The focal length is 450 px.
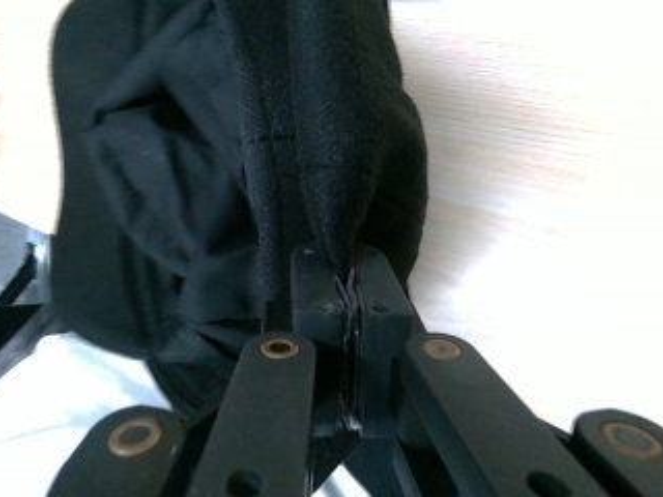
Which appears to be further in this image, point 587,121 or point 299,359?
point 587,121

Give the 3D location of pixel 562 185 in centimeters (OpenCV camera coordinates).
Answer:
(9.8, -2.7, 20.1)

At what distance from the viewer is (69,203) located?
1.056 ft

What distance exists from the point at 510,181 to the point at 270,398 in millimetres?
180

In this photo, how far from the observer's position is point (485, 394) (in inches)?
2.48

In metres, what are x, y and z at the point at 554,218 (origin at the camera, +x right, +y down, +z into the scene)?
(0.097, -0.013, 0.206)

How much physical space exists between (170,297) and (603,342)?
25.0cm

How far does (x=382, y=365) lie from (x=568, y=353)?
0.557 ft

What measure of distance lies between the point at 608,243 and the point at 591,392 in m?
0.07

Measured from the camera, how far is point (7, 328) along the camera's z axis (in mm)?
535

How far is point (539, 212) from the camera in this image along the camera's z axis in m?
0.21

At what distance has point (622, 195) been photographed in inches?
7.61

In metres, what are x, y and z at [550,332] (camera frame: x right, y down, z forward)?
(0.101, 0.039, 0.218)

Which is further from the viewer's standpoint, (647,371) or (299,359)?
(647,371)

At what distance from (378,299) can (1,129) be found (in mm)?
413

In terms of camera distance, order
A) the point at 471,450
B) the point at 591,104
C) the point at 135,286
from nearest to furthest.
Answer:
the point at 471,450 < the point at 591,104 < the point at 135,286

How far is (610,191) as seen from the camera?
0.20 m

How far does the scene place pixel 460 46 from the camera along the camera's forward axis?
0.20m

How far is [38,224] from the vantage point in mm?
366

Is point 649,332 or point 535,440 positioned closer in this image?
point 535,440

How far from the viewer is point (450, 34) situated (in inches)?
8.05

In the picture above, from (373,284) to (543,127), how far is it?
148 mm

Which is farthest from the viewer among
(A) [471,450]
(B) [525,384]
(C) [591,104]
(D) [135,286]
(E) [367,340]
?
(D) [135,286]
